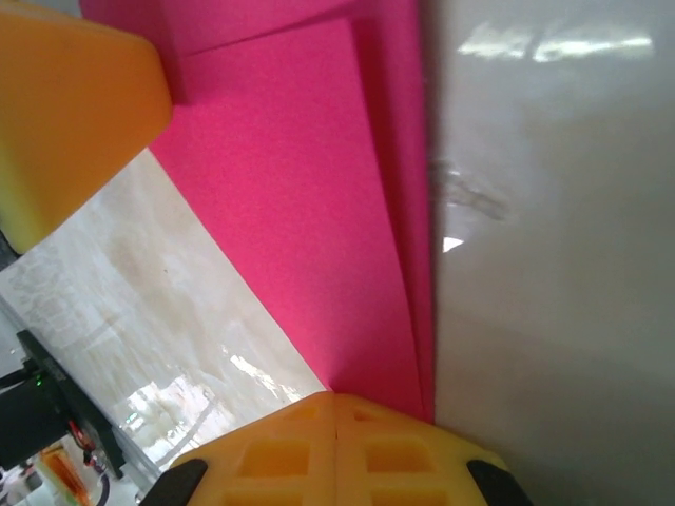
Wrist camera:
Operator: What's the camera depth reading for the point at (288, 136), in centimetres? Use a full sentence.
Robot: The depth of the point at (288, 136) is 6.9 centimeters.
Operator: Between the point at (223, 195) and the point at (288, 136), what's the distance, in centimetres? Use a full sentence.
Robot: The distance separating the point at (223, 195) and the point at (288, 136) is roughly 2.7 centimeters.
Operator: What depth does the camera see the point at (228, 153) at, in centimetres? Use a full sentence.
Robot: The estimated depth of the point at (228, 153) from the camera is 8.1 centimeters.
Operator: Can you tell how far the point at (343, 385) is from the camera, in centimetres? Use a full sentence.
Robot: The distance between the camera and the point at (343, 385) comes out to 8.7 centimeters.
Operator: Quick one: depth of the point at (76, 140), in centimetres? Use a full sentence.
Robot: The point at (76, 140) has a depth from the camera of 6.1 centimeters.
